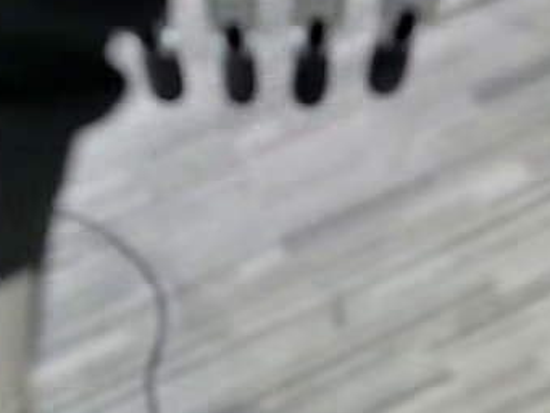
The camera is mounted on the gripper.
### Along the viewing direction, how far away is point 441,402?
Approx. 0.575 meters.

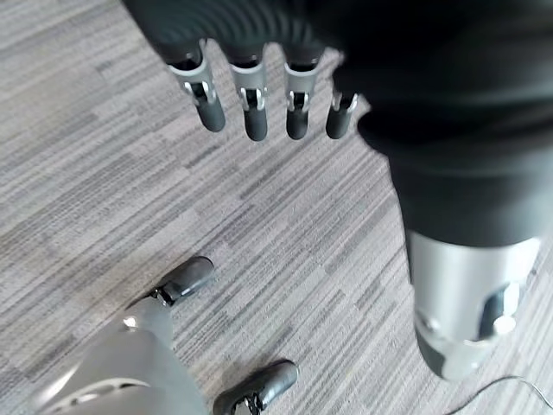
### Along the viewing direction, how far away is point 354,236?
Approx. 0.747 meters.

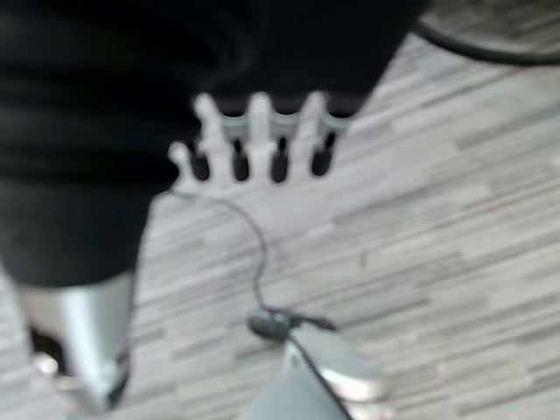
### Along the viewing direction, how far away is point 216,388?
Approx. 0.615 meters.

